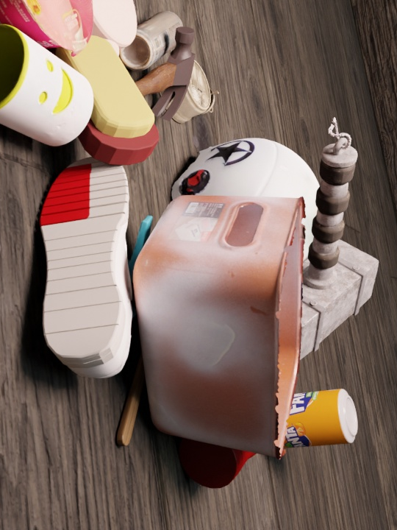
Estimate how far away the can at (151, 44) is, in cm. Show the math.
Edges: (124, 63), (179, 17)
True size across the line of sight ~ 10.1 cm
Size in the image = sqrt((179 - 124)**2 + (63 - 17)**2) = 72 px
Focal length ~ 670 px
Depth = focal length * true size / size in the image = 670 * 10.1 / 72 = 94.0 cm
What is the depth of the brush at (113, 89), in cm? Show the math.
Edges: (93, 36), (128, 165)
True size across the line of sight ~ 14.2 cm
Size in the image = sqrt((128 - 93)**2 + (165 - 36)**2) = 134 px
Depth = focal length * true size / size in the image = 670 * 14.2 / 134 = 71.0 cm
